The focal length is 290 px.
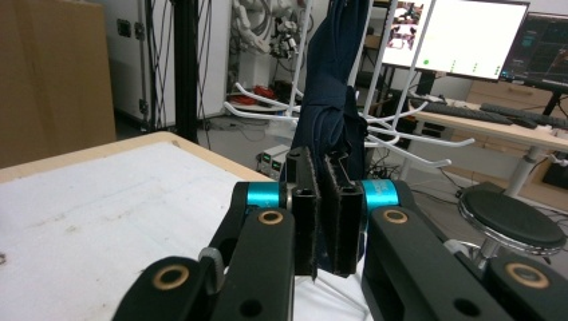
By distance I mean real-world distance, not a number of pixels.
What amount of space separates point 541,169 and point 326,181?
2.620m

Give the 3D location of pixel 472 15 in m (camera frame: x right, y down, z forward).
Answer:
(0.906, -0.697, 1.389)

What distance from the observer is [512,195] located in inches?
65.30

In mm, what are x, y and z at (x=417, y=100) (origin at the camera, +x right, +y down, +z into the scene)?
(686, -304, 1491)

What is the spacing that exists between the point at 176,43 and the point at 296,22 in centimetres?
239.4

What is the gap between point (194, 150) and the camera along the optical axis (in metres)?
0.684

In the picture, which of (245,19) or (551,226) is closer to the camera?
(551,226)

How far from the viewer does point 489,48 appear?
4.667 ft

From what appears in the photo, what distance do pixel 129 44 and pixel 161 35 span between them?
577mm

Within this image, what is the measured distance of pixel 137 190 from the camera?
1.555 ft

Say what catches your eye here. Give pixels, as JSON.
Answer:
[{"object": "cloth", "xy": [331, 100]}]

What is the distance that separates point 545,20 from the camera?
1.350 meters

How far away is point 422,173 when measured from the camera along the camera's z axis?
236.0cm

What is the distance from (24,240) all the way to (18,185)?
0.479 ft

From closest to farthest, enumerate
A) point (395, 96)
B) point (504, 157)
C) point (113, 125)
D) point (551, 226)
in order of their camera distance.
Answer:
point (551, 226), point (504, 157), point (113, 125), point (395, 96)

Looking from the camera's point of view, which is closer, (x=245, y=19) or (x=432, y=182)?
(x=432, y=182)

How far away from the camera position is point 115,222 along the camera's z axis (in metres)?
0.398

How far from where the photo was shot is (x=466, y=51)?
4.768 feet
